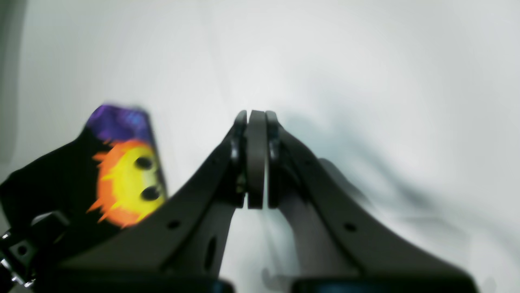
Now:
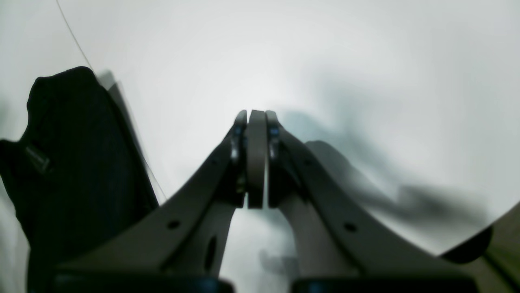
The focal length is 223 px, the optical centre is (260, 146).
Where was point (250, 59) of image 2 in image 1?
[395, 94]
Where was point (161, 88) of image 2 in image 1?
[278, 94]
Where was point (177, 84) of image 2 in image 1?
[298, 96]
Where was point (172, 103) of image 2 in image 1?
[287, 114]
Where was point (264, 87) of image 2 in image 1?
[404, 128]
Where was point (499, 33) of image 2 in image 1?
out of view
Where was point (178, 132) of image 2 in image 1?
hidden
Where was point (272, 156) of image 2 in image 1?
on the gripper
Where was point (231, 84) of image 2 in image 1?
[363, 113]
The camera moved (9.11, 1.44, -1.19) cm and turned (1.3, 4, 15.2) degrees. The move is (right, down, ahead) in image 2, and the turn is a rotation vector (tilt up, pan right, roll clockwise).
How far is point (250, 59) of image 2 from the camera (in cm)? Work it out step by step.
Match in image 1: (395, 94)
Lens distortion: small
With the camera's turn undone = (395, 94) rotated by (-1.3, -4, -15.2) degrees = (357, 71)
Shift in x = 357 - 250 = 107 px
Pixels from centre = 357 - 260 = 97 px
Depth = (focal length × move right - pixels from centre × move ahead) / shift = (223 × 9.11 - 97 × (-1.19)) / 107 = (2031.53 - (-115.43)) / 107 = 2146.96 / 107 = 20.1 cm
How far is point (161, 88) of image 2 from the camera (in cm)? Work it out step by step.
Match in image 1: (278, 94)
Lens distortion: small
With the camera's turn undone = (278, 94) rotated by (-1.3, -4, -15.2) degrees = (249, 98)
Shift in x = 249 - 161 = 88 px
Pixels from centre = 249 - 260 = -11 px
Depth = (focal length × move right - pixels from centre × move ahead) / shift = (223 × 9.11 - (-11) × (-1.19)) / 88 = (2031.53 - 13.09) / 88 = 2018.44 / 88 = 22.9 cm
